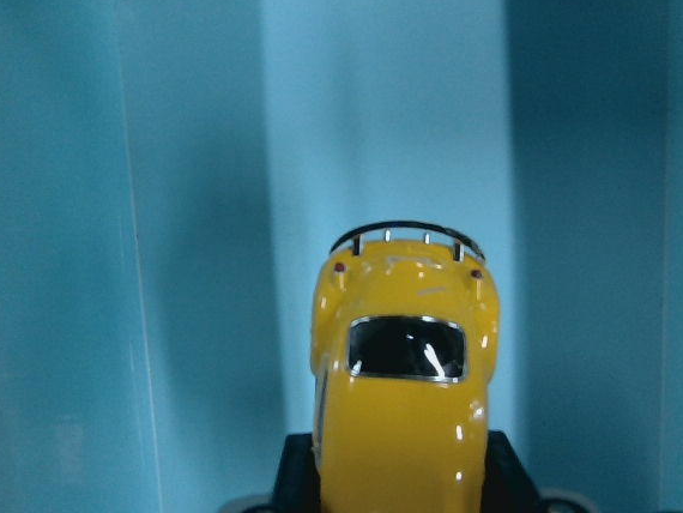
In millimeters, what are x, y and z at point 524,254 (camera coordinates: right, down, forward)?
(74, -1, 225)

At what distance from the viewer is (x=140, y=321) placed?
0.238m

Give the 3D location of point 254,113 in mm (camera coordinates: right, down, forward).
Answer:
(-35, -58, 227)

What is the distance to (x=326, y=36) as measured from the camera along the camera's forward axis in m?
0.221

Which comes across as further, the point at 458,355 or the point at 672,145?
the point at 672,145

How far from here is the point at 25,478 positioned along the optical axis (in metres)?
0.179

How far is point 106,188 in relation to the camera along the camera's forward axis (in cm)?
22.0

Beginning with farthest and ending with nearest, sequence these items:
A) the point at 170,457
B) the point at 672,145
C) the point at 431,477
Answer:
the point at 170,457 → the point at 672,145 → the point at 431,477

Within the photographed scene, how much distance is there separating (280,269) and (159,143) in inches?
2.83

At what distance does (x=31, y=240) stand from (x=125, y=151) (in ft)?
0.203

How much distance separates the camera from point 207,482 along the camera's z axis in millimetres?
248

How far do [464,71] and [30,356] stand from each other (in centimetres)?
18.6

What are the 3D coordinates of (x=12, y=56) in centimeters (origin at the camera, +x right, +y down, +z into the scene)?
(-10.4, -6.3, 17.7)

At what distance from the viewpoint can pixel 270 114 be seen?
227 mm

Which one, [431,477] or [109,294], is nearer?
[431,477]

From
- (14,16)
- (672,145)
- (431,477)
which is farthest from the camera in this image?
(672,145)

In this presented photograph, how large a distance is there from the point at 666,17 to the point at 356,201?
0.452 ft

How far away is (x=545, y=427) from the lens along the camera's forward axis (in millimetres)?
234

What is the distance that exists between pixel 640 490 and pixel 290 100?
8.72 inches

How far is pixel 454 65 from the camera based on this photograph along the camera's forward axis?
0.218m

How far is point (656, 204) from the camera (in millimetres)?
219

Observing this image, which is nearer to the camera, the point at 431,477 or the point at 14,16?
the point at 431,477

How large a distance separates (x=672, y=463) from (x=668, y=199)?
10.8 centimetres
